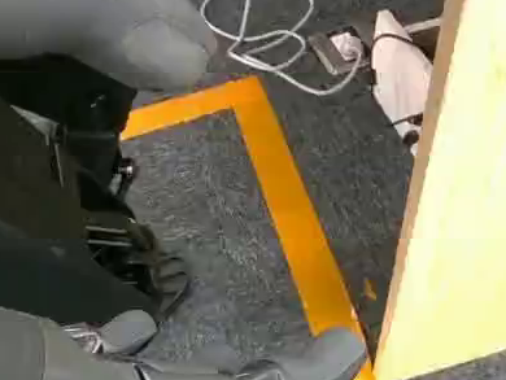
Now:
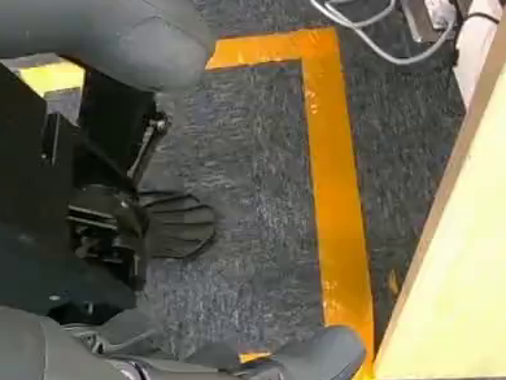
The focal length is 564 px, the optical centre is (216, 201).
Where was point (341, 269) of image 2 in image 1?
[318, 288]
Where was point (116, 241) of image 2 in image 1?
[129, 259]
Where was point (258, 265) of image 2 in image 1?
[239, 303]
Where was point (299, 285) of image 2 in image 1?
[282, 314]
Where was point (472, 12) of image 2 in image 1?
[378, 35]
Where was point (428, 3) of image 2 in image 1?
[334, 40]
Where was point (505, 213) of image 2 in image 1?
[479, 156]
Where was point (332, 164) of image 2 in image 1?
[285, 195]
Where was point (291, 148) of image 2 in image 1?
[243, 189]
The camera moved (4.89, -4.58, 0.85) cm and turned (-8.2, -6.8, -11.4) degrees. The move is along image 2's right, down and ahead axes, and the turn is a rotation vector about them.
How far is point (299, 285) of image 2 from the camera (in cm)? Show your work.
In image 1: (282, 314)
Lens distortion: small
Corrected for the turn = (282, 314) rotated by (8.2, 6.8, 11.4) degrees = (333, 251)
Disparity in x = 333 - 299 = 34 px
Pixels from centre = 333 - 216 = 117 px
Depth = (focal length × move right - pixels from centre × move ahead) / disparity = (564 × 4.89 - 117 × 0.85) / 34 = (2757.96 - 99.45) / 34 = 2658.51 / 34 = 78.2 cm
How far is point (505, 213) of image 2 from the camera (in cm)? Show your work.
In image 1: (479, 156)
Lens distortion: small
Corrected for the turn = (479, 156) rotated by (8.2, 6.8, 11.4) degrees = (583, 133)
Disparity in y = 133 - 213 = -80 px
Pixels from centre = 133 - 201 = -68 px
Depth = (focal length × move down - pixels from centre × move ahead) / disparity = (564 × (-4.58) - (-68) × 0.85) / (-80) = (-2583.12 - (-57.8)) / (-80) = -2525.32 / (-80) = 31.6 cm
